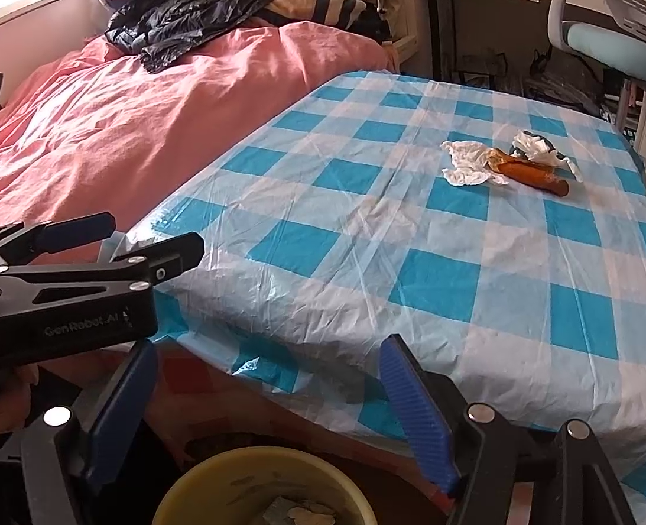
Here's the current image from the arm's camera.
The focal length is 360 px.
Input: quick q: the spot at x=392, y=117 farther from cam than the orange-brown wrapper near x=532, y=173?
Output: Yes
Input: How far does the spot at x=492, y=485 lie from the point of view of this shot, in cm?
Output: 5.8
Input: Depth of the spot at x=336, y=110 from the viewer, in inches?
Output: 18.6
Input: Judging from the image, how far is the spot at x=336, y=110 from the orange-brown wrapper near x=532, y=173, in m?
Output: 0.280
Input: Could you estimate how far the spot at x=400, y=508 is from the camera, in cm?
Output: 40.7
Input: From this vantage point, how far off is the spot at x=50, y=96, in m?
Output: 0.742
